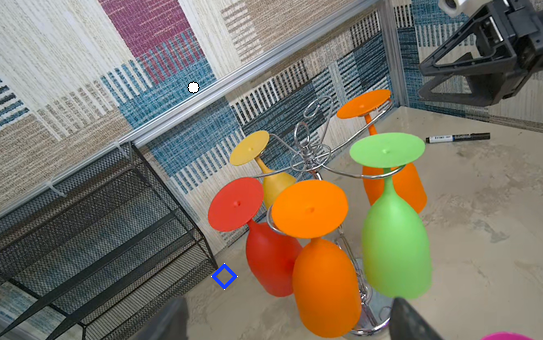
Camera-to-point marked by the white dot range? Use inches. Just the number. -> 24.6
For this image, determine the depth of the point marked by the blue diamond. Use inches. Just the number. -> 28.1
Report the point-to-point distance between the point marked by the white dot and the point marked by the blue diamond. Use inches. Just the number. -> 17.2
